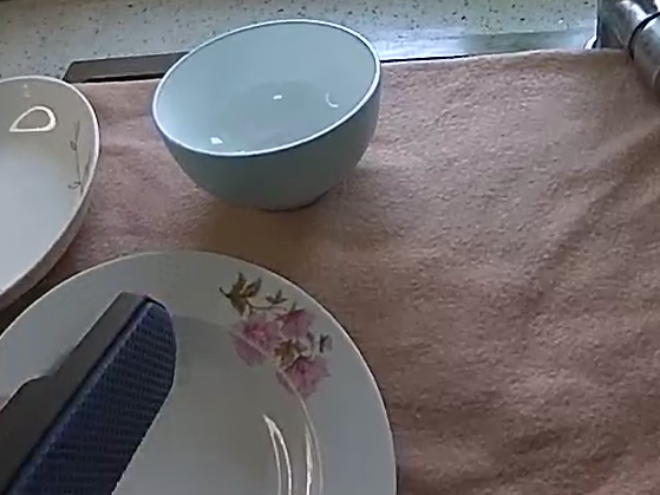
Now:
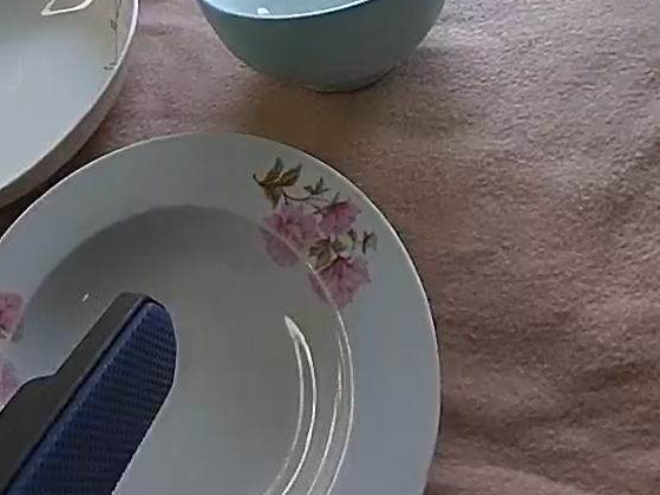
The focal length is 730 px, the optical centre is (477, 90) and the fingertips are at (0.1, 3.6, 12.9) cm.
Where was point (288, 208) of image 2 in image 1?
[253, 316]
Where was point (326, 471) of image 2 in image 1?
out of view
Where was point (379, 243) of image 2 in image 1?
[334, 344]
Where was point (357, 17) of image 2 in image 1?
[303, 151]
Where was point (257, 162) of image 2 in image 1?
[222, 277]
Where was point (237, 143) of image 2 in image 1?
[201, 260]
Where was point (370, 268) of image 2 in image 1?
[328, 365]
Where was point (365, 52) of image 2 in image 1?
[308, 179]
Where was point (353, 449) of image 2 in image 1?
out of view
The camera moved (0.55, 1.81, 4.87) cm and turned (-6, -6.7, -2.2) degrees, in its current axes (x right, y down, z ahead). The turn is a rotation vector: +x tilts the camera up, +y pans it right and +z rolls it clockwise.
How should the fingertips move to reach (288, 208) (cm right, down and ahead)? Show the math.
Match in image 1: (253, 316)
Lens distortion: too large to triangulate
Depth ≈ 24.8 cm
Right of the camera ≈ -6.6 cm
Down from the camera ≈ 4.1 cm
Offset = (right, down, depth) − fingertips = (-6.6, 4.1, 24.8) − (0.1, 3.6, 12.9) = (-6.7, 0.5, 11.9) cm
Between the fingers? no
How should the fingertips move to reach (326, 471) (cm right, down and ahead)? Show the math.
Match in image 1: out of view, so can't triangulate
Depth ≈ 19.5 cm
Right of the camera ≈ -4.5 cm
Down from the camera ≈ 11.5 cm
Offset = (right, down, depth) − fingertips = (-4.5, 11.5, 19.5) − (0.1, 3.6, 12.9) = (-4.6, 7.9, 6.6) cm
Between the fingers? no
